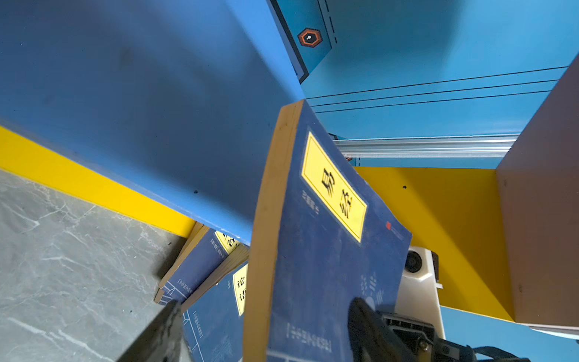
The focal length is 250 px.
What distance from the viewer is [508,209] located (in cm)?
36.9

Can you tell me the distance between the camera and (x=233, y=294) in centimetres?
38.4

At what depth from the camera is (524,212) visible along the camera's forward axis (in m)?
0.327

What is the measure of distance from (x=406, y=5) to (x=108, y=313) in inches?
21.64

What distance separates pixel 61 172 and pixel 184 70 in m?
0.148

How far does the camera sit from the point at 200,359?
13.88 inches

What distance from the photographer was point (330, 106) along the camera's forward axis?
683 millimetres

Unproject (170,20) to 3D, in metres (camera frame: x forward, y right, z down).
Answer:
(0.133, -0.068, -0.085)

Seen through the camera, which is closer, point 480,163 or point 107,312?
point 107,312

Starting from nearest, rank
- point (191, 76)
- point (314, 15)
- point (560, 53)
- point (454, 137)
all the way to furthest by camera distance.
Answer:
point (191, 76) → point (314, 15) → point (560, 53) → point (454, 137)

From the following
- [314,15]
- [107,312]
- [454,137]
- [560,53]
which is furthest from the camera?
[454,137]

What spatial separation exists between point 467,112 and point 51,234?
2.594 feet

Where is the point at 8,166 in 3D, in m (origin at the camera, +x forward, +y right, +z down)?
(0.162, -0.203, -0.010)

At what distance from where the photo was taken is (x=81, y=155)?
3.75 inches

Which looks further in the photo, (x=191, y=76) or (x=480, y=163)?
(x=480, y=163)

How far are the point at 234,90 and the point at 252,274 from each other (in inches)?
5.61

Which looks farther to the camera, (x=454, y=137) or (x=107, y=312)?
(x=454, y=137)

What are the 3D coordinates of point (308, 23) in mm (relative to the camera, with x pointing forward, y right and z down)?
(439, 32, -264)

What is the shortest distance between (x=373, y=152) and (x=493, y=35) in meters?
0.428

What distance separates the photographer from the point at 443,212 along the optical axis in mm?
418

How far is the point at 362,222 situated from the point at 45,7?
0.192 m

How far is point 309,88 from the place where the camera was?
0.619 metres

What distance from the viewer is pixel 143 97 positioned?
0.392ft
